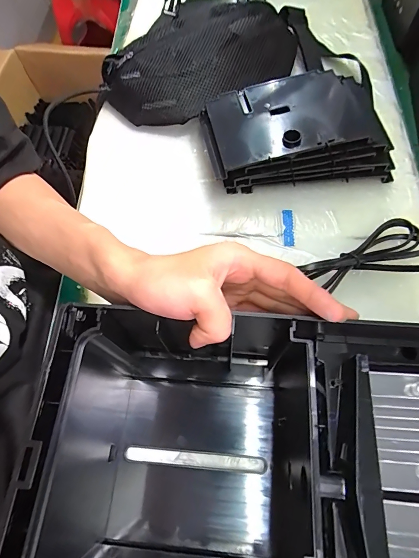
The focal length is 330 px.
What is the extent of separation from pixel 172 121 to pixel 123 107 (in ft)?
0.260

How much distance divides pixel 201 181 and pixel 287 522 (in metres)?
0.368

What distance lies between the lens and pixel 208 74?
1.458ft

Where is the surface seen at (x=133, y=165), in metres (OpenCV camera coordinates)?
(-0.120, -0.179, 0.527)

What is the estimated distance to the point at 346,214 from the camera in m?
0.397

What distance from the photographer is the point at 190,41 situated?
0.441 m

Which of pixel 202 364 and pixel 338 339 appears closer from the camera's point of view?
pixel 338 339

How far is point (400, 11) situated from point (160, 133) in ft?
1.566

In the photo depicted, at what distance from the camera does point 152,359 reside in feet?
1.091

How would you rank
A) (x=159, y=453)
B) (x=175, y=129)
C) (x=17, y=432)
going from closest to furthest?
(x=159, y=453) < (x=17, y=432) < (x=175, y=129)

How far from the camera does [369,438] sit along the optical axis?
0.645ft

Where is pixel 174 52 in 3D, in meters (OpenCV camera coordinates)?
(-0.047, -0.307, 0.454)

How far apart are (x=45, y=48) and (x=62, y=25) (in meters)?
0.274

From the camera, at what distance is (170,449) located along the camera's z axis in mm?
303

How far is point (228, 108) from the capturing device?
42.7 cm

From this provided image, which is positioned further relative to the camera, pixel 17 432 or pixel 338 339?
pixel 17 432

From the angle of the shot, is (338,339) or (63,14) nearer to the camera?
(338,339)

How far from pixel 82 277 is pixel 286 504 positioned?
25.1 cm

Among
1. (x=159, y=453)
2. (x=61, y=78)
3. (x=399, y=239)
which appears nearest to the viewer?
(x=159, y=453)

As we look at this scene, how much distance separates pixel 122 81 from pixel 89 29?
1.130m

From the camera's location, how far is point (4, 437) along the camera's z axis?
327 mm

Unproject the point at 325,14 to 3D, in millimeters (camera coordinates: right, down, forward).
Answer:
(191, -438, 552)

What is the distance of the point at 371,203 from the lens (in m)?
0.401
